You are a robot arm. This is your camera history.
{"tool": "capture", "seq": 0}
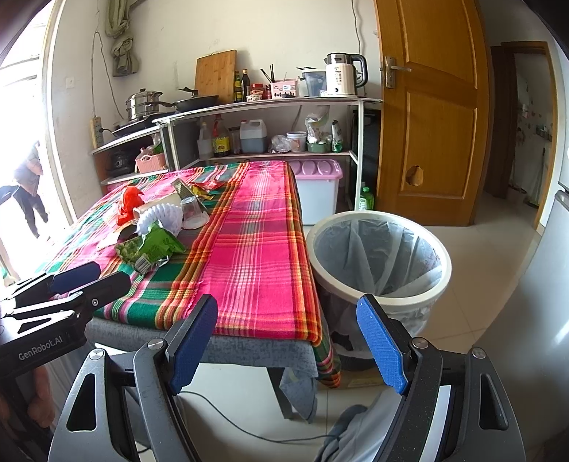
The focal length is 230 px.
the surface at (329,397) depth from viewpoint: 49.5 cm
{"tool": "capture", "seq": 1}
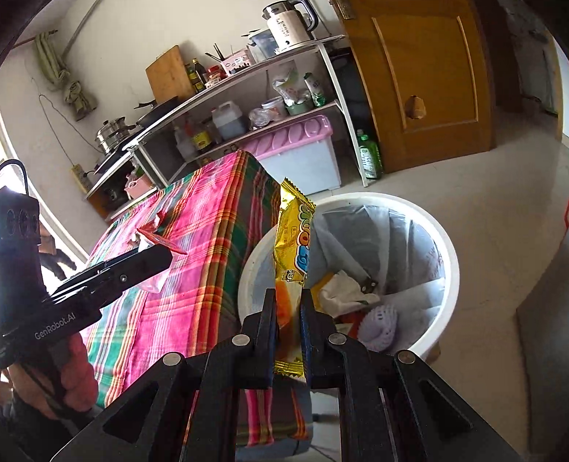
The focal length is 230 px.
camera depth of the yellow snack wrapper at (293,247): 13.0 cm
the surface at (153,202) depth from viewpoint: 55.3 cm
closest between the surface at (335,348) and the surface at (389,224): the surface at (335,348)
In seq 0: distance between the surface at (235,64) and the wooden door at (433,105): 121.2 cm
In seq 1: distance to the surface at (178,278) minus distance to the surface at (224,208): -8.0 cm
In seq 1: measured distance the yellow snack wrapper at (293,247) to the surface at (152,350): 18.7 cm
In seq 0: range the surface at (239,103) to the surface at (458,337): 134.6 cm
